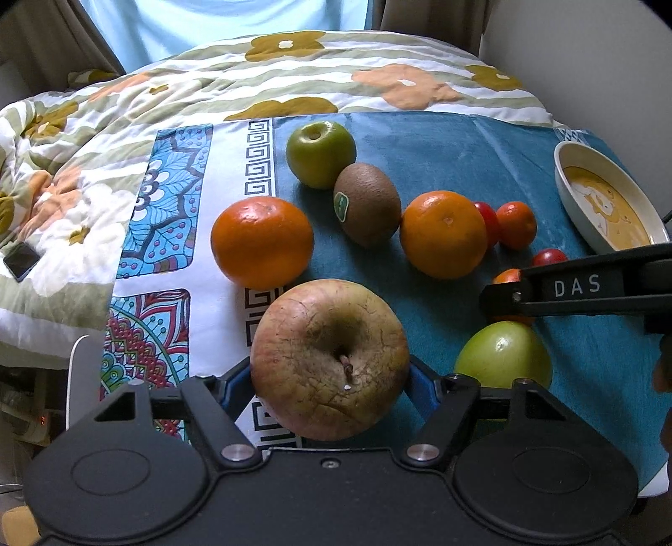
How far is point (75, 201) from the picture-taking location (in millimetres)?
522

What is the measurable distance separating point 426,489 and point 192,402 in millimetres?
68

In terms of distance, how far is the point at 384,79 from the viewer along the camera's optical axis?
2.299 feet

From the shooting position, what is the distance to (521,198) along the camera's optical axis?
0.822 feet

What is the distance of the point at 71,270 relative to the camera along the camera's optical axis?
0.415 meters

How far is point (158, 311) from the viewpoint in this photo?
0.190 m

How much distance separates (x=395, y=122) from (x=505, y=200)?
0.144m

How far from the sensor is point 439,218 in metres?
0.176

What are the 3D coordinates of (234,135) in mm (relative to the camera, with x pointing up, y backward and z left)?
(159, -281, 97)

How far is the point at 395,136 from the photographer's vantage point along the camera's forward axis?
28.4cm

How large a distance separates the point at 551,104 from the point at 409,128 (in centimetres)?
105.5

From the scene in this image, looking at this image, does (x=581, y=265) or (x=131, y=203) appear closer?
(x=581, y=265)

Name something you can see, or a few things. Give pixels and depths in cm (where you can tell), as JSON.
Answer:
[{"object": "phone", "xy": [21, 261]}, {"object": "floral quilt", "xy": [125, 105], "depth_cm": 65.9}, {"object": "big russet apple", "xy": [330, 357], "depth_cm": 11.7}]

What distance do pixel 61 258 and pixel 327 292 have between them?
595 mm

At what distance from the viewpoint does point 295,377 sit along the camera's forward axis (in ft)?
0.367

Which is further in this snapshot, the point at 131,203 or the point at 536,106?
the point at 536,106

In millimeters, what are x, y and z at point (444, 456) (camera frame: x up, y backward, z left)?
(-37, -60, -26)

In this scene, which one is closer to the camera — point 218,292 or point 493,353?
point 493,353
